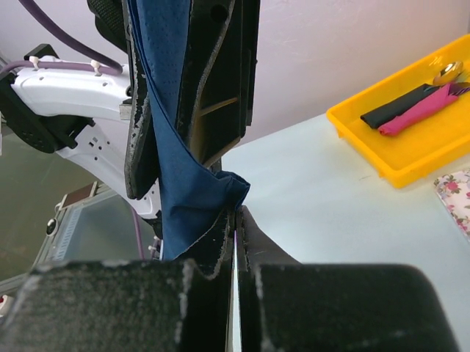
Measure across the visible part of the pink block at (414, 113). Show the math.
Physical span ~ 16.3 cm
Opposite edges: (382, 133), (448, 93)
Span in pixels = sqrt((448 - 382)**2 + (133 - 93)**2) = 77 px
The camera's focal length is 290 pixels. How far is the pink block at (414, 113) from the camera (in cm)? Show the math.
Distance = focal length * physical span / span in pixels = 290 * 16.3 / 77 = 61.4 cm
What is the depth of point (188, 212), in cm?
13.3
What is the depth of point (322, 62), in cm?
70.8
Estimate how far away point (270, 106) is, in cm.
78.9
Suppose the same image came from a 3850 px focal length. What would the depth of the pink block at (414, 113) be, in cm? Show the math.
Distance = focal length * physical span / span in pixels = 3850 * 16.3 / 77 = 815.0 cm
